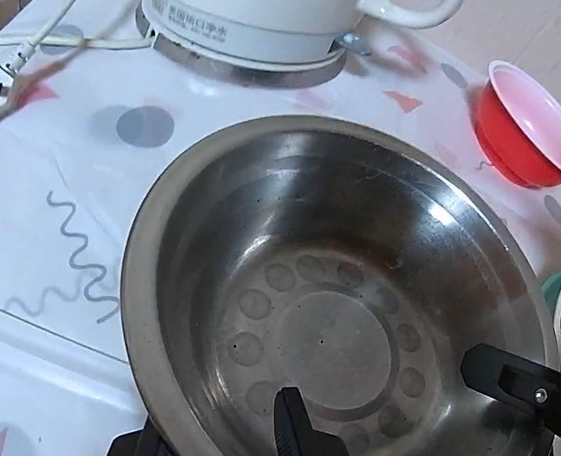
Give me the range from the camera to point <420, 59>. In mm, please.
Approximately 327 millimetres.
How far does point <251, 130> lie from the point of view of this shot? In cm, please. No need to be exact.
Approximately 15 centimetres.
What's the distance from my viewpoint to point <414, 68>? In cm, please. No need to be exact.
Approximately 31 centimetres.
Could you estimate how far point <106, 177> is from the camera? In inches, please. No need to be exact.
Approximately 7 inches.
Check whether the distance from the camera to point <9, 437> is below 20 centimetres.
Yes.
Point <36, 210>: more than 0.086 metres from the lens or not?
Yes.
